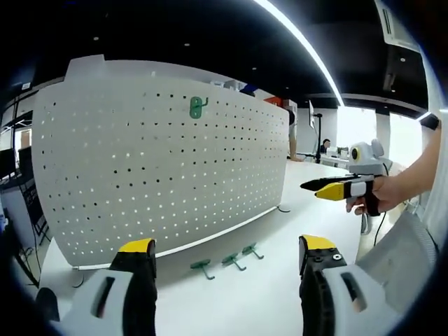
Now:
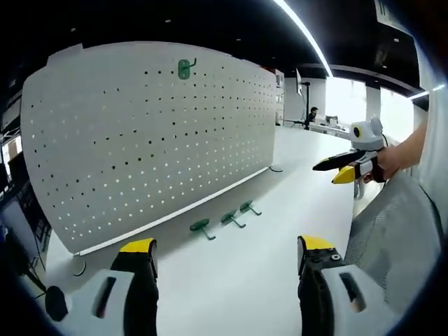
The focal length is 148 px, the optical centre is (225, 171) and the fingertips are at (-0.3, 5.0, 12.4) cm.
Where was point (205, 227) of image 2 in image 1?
[206, 266]
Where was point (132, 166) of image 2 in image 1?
[137, 188]
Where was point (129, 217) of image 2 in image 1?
[128, 237]
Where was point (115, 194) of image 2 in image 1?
[117, 212]
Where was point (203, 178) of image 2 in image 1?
[208, 208]
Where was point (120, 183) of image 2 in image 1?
[122, 203]
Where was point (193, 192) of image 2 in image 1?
[197, 222]
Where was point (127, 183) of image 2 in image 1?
[129, 203]
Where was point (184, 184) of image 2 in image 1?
[188, 213]
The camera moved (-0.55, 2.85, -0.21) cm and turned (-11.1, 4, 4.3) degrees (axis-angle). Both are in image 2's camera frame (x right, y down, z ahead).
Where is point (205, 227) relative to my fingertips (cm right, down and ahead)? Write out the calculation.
Match in image 1: (206, 266)
Lens distortion: too large to triangulate
Estimated depth ≈ 29.6 cm
Right of the camera ≈ -4.2 cm
Down from the camera ≈ 11.9 cm
From the fingertips = (right, down, depth) − fingertips = (-4.2, 11.9, 29.6) − (-0.3, 5.0, 12.4) = (-3.9, 6.9, 17.2) cm
Between the fingers? no
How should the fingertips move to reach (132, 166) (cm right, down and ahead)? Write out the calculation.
Match in image 1: (137, 188)
Lens distortion: too large to triangulate
Estimated depth ≈ 22.8 cm
Right of the camera ≈ -16.7 cm
Down from the camera ≈ -0.9 cm
From the fingertips = (right, down, depth) − fingertips = (-16.7, -0.9, 22.8) − (-0.3, 5.0, 12.4) = (-16.4, -5.9, 10.4) cm
Between the fingers? no
